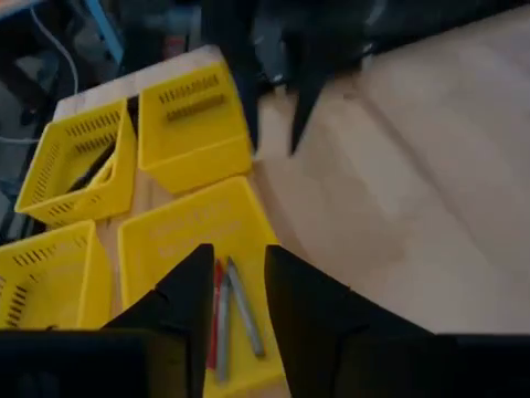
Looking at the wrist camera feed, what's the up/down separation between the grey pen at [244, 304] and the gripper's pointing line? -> 4.4 inches down
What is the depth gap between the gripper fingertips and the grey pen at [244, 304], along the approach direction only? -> ~5.2 inches
